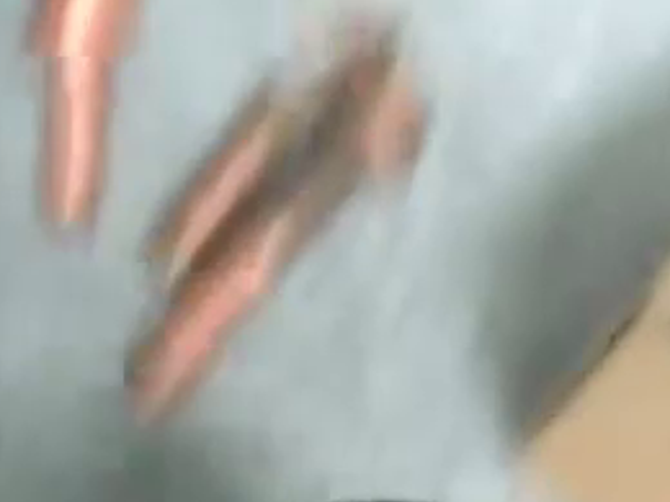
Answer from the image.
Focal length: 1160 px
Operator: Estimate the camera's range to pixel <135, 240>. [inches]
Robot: 8.0 in or so.
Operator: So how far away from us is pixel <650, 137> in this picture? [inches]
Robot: Estimated at 10.9 in.
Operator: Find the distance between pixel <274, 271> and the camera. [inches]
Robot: Around 7.8 in.
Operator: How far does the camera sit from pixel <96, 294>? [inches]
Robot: Approximately 7.6 in.
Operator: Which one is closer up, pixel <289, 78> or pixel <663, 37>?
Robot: Looks like pixel <289, 78>.
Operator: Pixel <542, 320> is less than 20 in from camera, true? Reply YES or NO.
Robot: YES
